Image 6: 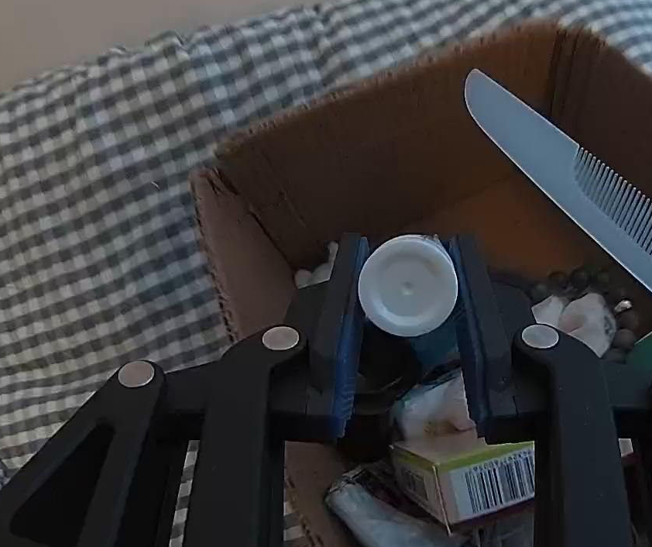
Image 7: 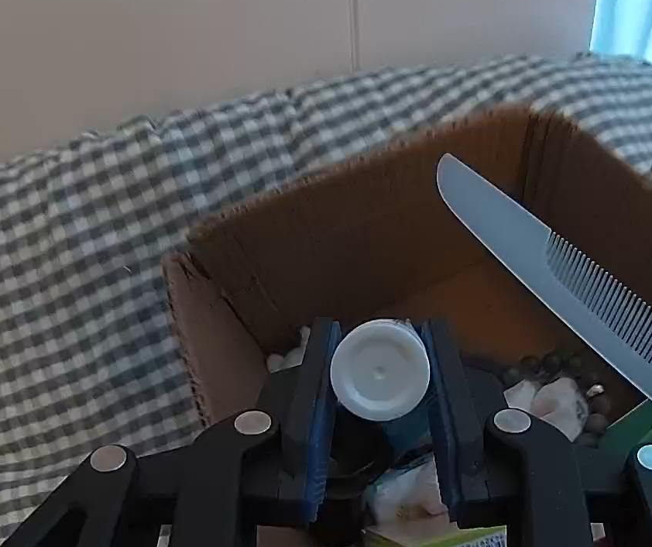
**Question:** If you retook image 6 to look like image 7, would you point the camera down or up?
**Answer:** Up.

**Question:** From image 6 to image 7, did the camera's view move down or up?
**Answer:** Up.

